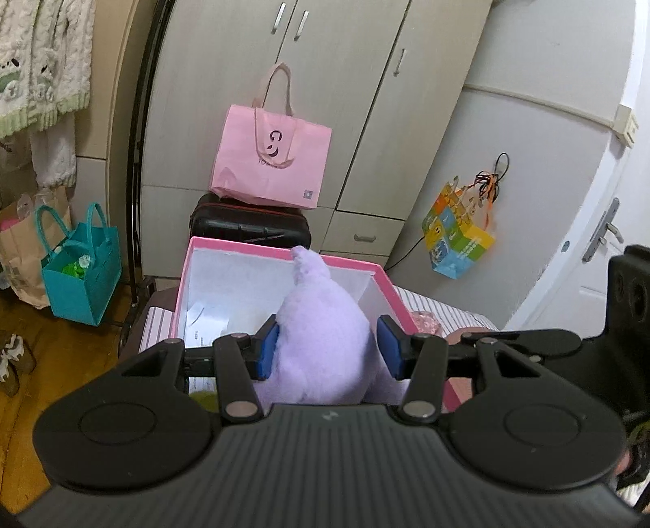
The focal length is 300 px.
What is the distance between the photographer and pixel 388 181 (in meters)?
1.125

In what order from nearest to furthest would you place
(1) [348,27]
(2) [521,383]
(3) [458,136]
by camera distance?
(2) [521,383] < (1) [348,27] < (3) [458,136]

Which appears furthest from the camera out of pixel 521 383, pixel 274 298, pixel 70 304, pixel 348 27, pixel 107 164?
pixel 107 164

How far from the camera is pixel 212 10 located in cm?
60.0

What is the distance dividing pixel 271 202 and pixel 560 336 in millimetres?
792

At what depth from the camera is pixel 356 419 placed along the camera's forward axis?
53mm

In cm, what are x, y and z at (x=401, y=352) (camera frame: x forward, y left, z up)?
(11.0, -2.8, -3.9)

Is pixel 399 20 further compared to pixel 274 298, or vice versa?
pixel 399 20

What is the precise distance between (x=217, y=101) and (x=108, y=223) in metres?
0.647

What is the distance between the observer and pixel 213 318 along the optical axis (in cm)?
31.5

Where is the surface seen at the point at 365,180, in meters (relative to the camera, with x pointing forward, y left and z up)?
(1.090, -0.135, 0.260)

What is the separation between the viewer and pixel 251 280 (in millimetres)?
301

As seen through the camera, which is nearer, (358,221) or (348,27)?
(348,27)

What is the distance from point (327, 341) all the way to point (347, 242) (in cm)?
111.0

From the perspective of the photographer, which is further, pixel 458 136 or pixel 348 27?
pixel 458 136

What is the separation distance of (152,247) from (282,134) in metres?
0.612

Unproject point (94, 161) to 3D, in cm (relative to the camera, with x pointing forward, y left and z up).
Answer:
(80.7, 83.4, 31.9)

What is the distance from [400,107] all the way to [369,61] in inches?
8.02

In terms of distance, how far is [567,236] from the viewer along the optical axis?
0.605m

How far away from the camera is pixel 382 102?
929mm

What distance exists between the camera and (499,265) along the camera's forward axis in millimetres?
804

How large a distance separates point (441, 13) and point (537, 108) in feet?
1.554

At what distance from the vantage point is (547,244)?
656 millimetres
